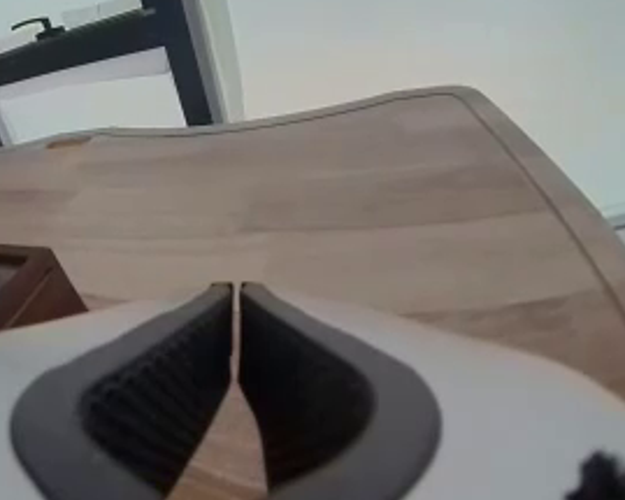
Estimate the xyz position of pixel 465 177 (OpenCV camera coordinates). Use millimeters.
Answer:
(138, -57, 309)

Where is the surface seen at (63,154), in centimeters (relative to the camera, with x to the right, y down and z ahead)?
(-41.5, -13.3, 48.5)

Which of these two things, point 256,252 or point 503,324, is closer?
point 503,324

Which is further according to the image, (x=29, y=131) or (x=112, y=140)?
(x=29, y=131)

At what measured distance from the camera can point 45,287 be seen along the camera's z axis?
0.441ft

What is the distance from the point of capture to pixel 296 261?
0.264m

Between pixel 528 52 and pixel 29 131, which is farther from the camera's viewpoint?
pixel 29 131

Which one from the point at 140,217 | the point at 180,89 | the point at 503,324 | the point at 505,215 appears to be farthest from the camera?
the point at 180,89

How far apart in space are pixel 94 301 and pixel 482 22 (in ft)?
3.109

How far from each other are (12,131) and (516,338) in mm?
1512

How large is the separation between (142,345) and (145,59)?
3.128ft

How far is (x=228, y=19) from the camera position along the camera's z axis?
722mm

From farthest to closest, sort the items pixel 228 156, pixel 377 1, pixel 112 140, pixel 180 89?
pixel 180 89, pixel 377 1, pixel 112 140, pixel 228 156

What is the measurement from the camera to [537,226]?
0.831 feet

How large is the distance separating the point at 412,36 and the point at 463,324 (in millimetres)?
780

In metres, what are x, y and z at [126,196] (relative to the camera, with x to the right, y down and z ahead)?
(-0.206, -0.049, 0.359)

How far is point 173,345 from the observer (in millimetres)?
83

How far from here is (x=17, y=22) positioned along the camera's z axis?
69.7 cm

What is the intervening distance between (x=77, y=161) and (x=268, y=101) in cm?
56.5

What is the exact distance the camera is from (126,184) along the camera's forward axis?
0.379 m

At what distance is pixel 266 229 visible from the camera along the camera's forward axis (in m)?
0.295

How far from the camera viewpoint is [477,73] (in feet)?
2.653

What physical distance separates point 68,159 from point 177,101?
0.480 m
